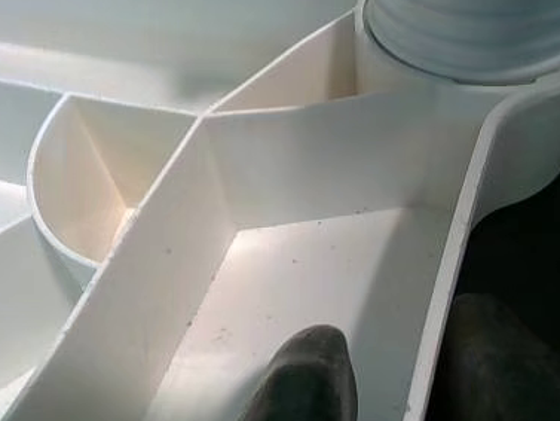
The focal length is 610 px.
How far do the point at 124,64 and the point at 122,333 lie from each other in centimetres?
13.1

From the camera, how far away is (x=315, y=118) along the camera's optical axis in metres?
0.137

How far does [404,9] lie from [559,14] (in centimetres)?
3.0

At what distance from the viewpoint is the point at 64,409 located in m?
0.108

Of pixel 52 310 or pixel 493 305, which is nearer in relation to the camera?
pixel 493 305

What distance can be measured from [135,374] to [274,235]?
0.051 metres

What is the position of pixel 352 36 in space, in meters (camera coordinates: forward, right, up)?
(0.162, 0.019, 0.045)

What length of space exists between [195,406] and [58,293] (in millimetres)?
44

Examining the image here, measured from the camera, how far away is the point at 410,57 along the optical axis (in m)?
0.130

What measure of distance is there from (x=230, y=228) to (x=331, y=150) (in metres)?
0.035

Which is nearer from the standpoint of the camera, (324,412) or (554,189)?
(324,412)

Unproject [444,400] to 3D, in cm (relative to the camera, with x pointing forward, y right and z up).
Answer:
(8.6, 2.4, -2.8)

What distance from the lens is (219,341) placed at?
0.138m

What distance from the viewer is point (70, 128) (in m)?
0.156

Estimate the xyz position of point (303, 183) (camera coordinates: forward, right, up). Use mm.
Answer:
(149, 6, 6)

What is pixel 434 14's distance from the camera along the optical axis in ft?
0.394

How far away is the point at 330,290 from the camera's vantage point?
14.2 centimetres

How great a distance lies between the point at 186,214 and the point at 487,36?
7.5 cm

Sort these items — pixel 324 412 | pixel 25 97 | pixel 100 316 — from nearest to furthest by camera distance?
pixel 324 412
pixel 100 316
pixel 25 97

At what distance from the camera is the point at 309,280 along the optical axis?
0.146m

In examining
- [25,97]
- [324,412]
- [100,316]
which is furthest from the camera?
[25,97]

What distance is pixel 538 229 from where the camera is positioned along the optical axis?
0.145m

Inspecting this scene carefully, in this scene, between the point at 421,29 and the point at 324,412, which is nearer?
the point at 324,412
